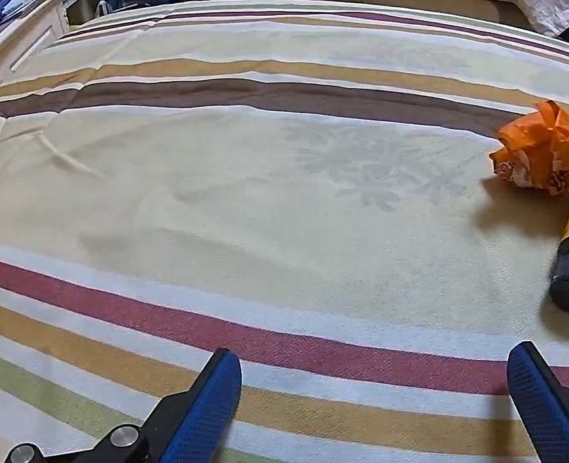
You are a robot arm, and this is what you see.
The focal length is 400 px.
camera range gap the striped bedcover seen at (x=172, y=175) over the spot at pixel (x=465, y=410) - 3 inches
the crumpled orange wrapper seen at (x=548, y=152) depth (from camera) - 5 inches
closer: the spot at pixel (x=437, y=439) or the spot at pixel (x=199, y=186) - The spot at pixel (x=437, y=439)
